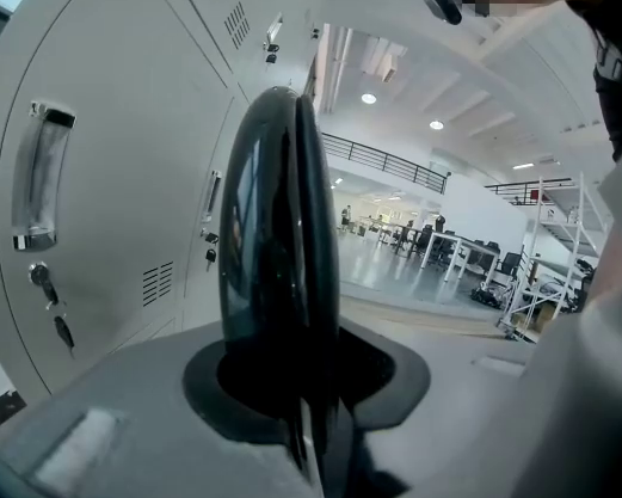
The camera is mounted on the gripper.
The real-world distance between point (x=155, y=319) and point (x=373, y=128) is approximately 784.3 cm.
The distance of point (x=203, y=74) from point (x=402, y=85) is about 727.8 cm.
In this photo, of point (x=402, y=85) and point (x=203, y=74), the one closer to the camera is point (x=203, y=74).
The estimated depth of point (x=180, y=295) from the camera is 30.4 cm.
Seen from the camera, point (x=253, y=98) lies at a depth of 31.5 cm.
